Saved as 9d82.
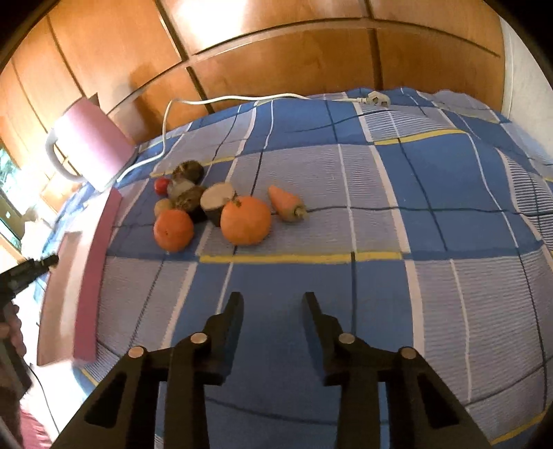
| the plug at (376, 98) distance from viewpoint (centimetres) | 24.4 |
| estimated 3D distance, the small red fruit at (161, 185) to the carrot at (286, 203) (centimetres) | 18.5 |
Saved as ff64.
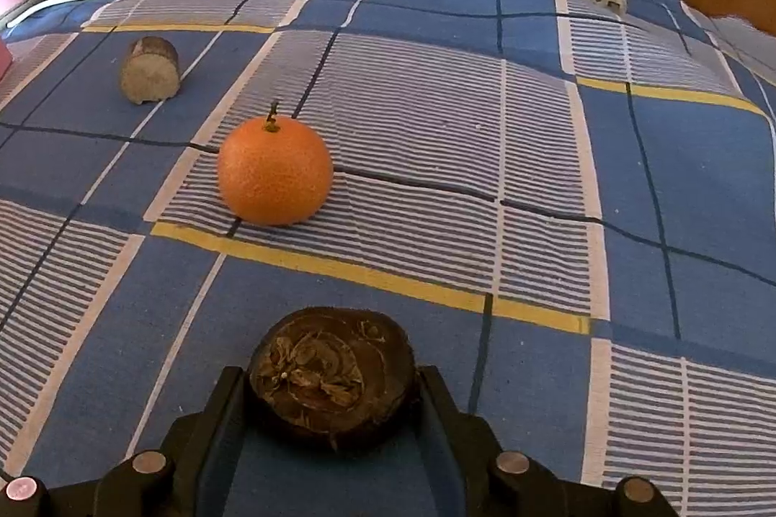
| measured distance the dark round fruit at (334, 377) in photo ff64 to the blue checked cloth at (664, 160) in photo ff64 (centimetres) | 19.5 |
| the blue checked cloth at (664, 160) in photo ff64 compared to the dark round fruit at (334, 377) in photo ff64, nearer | dark round fruit |
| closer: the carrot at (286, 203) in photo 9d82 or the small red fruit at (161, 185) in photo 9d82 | carrot |
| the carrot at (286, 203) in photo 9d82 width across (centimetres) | 2.3 |
